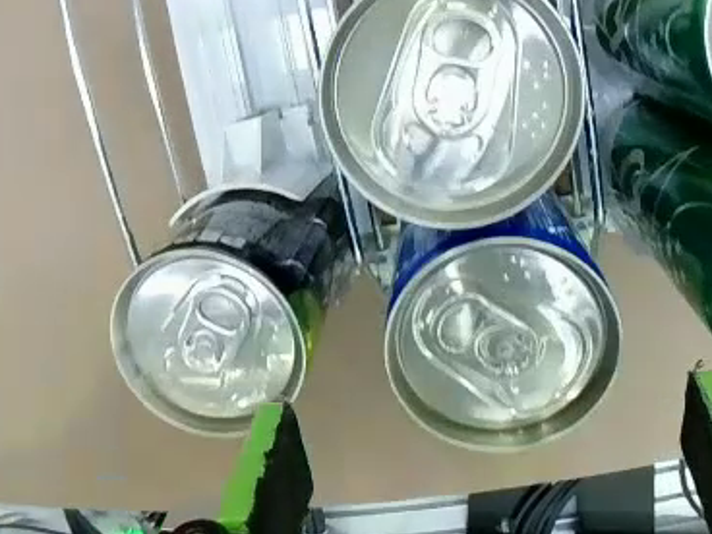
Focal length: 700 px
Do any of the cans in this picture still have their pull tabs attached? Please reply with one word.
Yes
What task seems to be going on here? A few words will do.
Picking up or sorting drink cans
If I drew a straight line from the black can seen at (209, 337) to the blue can seen at (500, 337), how long would it be, in cm? Number only.
7.1
Where along the depth axis is the blue can seen at (500, 337), counting from the camera, in cm? Number only.
14.5
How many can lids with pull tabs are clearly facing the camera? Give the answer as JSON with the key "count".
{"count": 3}
Which one is less deep in the scene, the black can seen at (209, 337) or the surface at (459, 353)?
surface at (459, 353)
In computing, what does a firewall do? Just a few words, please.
Filters network traffic for security
